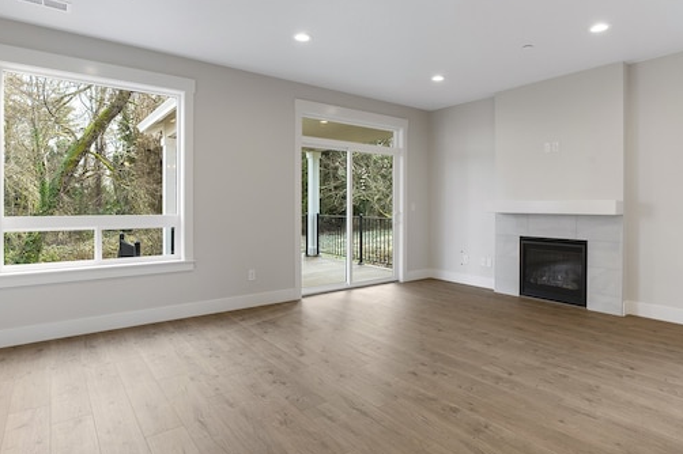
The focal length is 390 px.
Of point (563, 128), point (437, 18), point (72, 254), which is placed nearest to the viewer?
point (437, 18)

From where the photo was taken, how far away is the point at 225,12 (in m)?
3.22

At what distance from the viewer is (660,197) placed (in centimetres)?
402

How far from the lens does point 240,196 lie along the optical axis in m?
4.70

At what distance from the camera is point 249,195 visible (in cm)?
477

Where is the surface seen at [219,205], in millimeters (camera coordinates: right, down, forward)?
(-1389, -252, 4559)

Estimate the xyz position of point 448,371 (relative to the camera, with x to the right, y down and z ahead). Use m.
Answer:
(0.80, 1.07, 2.91)

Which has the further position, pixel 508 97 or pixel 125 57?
pixel 508 97

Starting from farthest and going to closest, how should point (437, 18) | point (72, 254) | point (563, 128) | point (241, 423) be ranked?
point (563, 128) > point (72, 254) > point (437, 18) > point (241, 423)

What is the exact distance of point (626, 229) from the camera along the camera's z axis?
428 centimetres

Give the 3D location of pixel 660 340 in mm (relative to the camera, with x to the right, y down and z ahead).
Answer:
(2917, 1033, 3473)

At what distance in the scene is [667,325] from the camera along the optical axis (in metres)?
3.88

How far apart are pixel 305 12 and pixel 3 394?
3468 mm

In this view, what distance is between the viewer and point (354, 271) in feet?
20.1

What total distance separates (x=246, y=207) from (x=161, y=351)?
1.88 m

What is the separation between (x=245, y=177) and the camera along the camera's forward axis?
4730 millimetres

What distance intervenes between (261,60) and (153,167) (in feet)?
5.52

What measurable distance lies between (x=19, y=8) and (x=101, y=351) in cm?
291

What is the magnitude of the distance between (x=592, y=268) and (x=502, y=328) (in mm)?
1553

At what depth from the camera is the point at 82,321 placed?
12.7 ft

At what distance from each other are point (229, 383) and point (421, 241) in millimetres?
4351

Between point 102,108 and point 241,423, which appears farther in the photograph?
point 102,108

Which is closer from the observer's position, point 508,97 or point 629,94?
point 629,94
